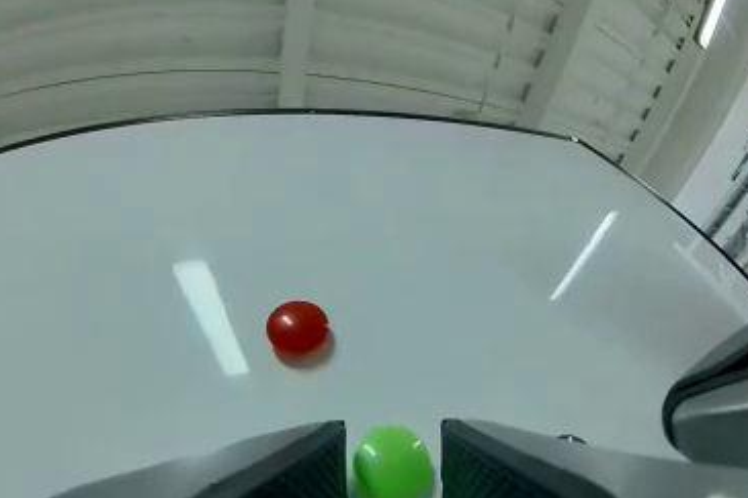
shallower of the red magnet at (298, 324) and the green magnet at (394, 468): The green magnet.
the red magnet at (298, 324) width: 0.027 m.
